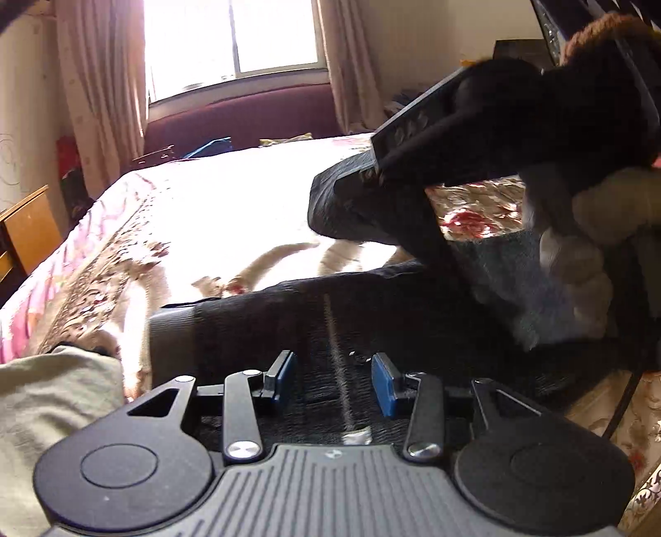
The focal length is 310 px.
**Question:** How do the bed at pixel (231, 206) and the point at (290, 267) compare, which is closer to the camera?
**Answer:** the point at (290, 267)

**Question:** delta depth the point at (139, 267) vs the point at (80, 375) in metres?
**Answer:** 0.199 m

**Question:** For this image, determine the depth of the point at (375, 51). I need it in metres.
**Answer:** 1.772 m

